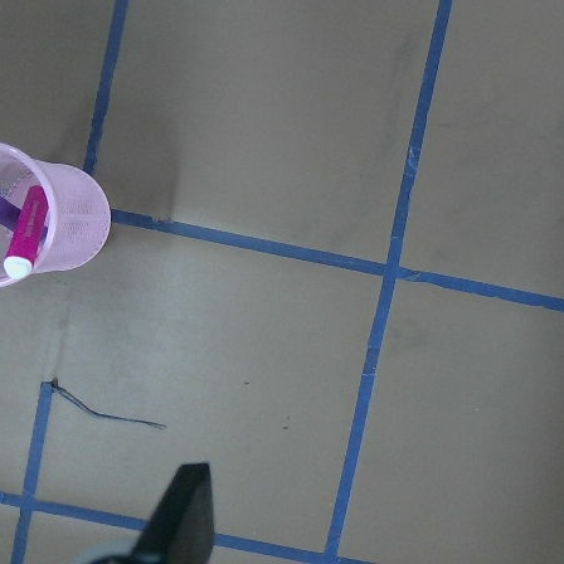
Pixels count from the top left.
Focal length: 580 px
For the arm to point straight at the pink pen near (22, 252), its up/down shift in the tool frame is 5 cm up.
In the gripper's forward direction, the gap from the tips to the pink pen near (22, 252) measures 18 cm.
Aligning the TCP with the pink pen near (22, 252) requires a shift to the left.
